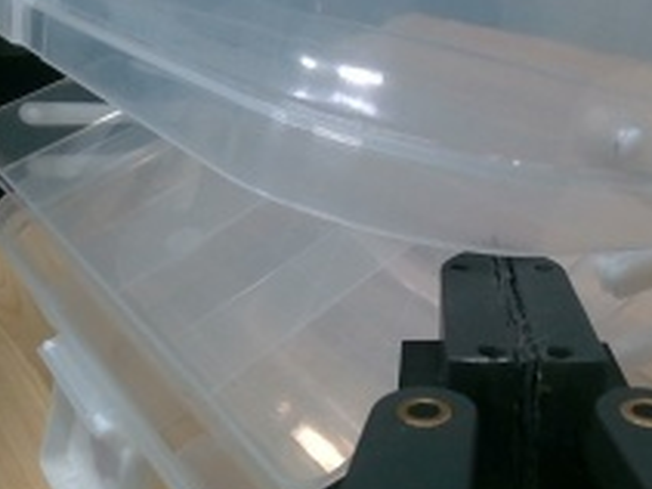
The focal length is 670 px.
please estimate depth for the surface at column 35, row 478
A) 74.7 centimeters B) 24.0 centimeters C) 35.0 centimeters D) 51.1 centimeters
C
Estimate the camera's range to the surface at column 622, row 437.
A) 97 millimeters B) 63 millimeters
B
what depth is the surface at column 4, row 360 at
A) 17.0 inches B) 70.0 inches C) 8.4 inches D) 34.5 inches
A
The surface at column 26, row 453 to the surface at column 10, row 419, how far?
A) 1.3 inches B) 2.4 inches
A
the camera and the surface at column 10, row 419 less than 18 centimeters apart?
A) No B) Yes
A
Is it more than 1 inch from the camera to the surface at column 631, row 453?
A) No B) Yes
B
